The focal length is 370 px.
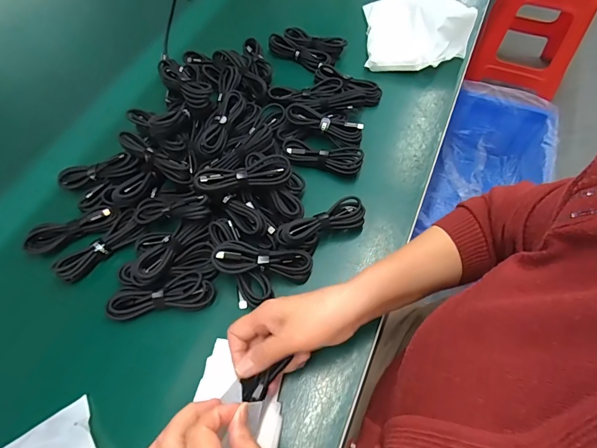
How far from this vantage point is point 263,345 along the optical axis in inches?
12.84

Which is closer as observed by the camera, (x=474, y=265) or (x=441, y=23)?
(x=474, y=265)

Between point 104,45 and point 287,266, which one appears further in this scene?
point 104,45

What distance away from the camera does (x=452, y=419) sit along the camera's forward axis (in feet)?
0.733

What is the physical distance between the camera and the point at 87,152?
2.042ft

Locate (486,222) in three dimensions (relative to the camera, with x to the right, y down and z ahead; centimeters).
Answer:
(19.5, -0.1, 37.5)

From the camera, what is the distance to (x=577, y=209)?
226 millimetres

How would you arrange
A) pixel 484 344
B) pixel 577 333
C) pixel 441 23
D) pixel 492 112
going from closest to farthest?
pixel 577 333
pixel 484 344
pixel 441 23
pixel 492 112

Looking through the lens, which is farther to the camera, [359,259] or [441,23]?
[441,23]

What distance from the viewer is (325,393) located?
0.375m

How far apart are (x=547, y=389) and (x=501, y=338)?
0.120 ft

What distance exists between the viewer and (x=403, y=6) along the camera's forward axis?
2.048 ft

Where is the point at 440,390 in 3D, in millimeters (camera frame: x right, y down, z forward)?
(94, 110, 239)

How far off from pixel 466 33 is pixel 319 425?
24.12 inches

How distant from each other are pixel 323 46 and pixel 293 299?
1.528 feet

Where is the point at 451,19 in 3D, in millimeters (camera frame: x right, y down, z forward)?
(241, -321, 570)

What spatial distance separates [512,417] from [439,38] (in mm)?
569

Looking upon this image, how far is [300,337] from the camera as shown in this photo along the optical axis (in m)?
0.319

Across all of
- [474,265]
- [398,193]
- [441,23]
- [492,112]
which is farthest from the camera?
[492,112]

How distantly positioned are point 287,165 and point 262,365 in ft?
0.757

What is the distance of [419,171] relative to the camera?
0.507 metres

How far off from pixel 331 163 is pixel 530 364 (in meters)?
0.351

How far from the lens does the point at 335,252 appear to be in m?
0.456
